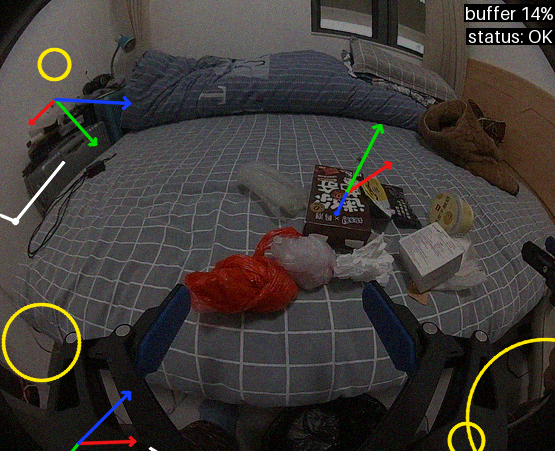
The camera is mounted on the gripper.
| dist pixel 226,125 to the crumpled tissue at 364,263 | 75cm. |
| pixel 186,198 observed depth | 38cm. |
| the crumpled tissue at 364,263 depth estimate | 22cm. |
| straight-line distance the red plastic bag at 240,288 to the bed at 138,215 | 28cm. |
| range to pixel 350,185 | 32cm. |
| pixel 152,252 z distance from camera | 28cm. |
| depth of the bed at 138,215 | 34cm. |
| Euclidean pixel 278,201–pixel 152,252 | 21cm. |
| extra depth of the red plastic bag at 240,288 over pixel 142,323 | 11cm. |
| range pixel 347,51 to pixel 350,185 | 114cm. |
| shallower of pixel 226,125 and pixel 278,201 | Pixel 278,201. |
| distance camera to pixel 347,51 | 87cm. |
